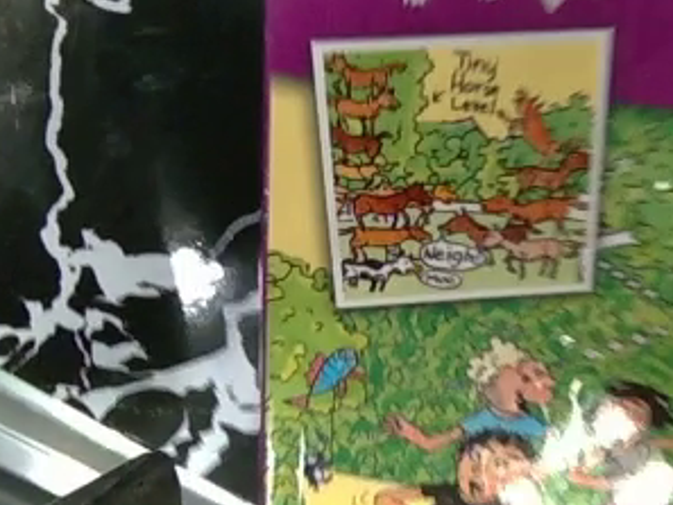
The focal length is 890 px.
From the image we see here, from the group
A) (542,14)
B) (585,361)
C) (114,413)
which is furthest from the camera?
(114,413)

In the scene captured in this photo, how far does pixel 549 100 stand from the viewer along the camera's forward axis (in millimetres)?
115

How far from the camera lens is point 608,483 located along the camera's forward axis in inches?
5.63

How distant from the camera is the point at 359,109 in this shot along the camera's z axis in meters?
0.116

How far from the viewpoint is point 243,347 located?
0.525ft

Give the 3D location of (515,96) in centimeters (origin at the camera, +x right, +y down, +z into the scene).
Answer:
(2.3, -2.0, 11.5)

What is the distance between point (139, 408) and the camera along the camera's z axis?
16.5 cm

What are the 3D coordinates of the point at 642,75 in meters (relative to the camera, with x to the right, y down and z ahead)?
(0.040, -0.023, 0.114)

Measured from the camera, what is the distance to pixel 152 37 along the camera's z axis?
137 millimetres

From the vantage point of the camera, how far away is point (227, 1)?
135mm

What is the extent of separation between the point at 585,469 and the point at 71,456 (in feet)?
0.314

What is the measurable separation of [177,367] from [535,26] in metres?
0.088

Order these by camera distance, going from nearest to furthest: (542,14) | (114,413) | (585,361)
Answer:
(542,14) → (585,361) → (114,413)

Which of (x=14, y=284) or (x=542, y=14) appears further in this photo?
(x=14, y=284)

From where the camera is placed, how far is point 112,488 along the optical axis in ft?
0.417

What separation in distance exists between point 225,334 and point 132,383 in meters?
0.020

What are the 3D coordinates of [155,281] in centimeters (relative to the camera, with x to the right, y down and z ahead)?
(-3.0, 0.5, 15.4)

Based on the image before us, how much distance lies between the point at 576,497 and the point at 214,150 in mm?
83

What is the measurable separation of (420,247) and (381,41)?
0.029m

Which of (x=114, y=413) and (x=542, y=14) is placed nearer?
(x=542, y=14)

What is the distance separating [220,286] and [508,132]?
0.198 ft

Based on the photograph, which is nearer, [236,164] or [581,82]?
[581,82]

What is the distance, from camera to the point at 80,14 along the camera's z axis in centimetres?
13.5
